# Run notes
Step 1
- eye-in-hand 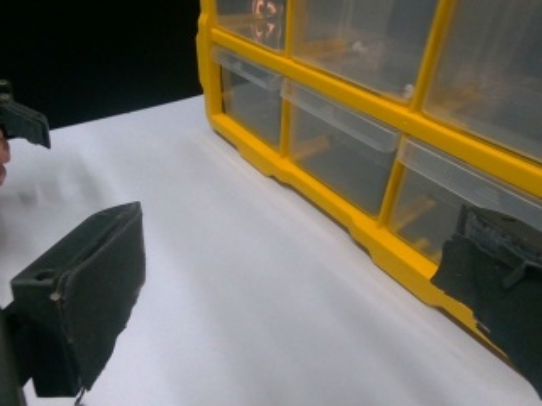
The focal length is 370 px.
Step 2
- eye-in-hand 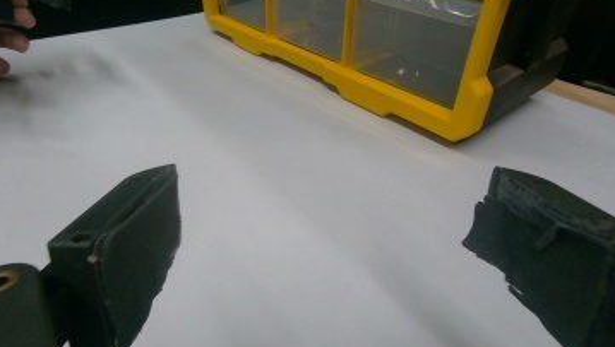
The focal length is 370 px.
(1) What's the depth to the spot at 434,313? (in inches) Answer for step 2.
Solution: 7.0 inches
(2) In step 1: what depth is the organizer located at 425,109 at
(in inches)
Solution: 8.6 inches
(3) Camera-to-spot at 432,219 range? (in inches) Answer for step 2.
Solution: 9.0 inches
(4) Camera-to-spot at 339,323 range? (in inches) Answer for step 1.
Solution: 9.7 inches
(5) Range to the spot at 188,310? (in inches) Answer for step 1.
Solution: 9.9 inches
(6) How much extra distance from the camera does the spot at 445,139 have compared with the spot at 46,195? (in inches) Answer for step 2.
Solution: 2.3 inches
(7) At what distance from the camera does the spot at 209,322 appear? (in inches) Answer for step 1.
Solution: 9.6 inches
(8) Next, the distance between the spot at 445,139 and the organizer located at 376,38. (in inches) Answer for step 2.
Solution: 4.0 inches
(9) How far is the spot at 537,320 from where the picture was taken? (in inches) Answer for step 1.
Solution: 2.8 inches
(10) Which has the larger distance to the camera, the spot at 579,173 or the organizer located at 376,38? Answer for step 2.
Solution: The organizer located at 376,38
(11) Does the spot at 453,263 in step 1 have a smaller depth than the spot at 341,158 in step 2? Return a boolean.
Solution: True
